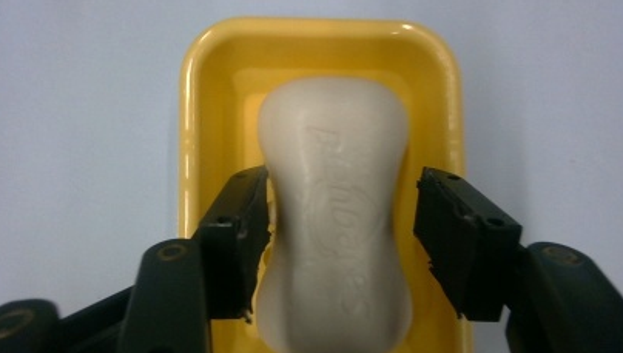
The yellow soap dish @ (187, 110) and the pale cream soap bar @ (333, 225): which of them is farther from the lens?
yellow soap dish
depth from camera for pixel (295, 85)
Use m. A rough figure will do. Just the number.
0.09
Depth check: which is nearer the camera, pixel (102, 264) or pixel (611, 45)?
pixel (102, 264)
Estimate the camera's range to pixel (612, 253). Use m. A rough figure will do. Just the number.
0.15
